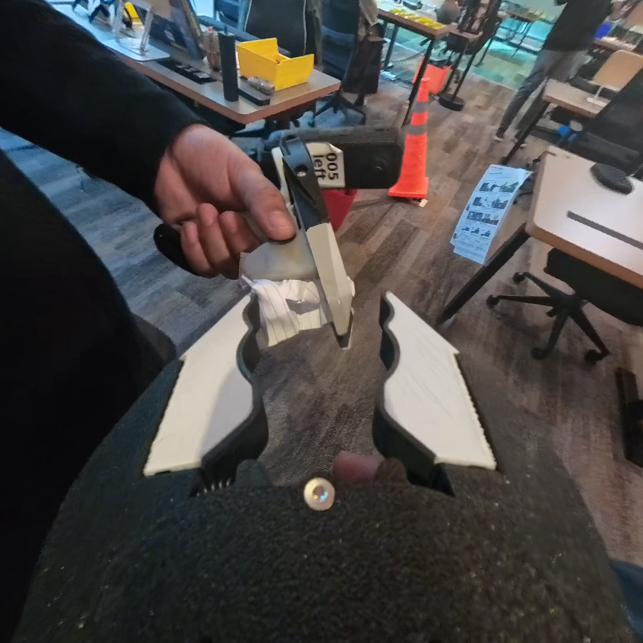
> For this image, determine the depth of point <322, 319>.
I'd say 0.5 feet.
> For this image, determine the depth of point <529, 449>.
I'd say 0.2 feet.
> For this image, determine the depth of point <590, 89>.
I'd say 8.1 feet.
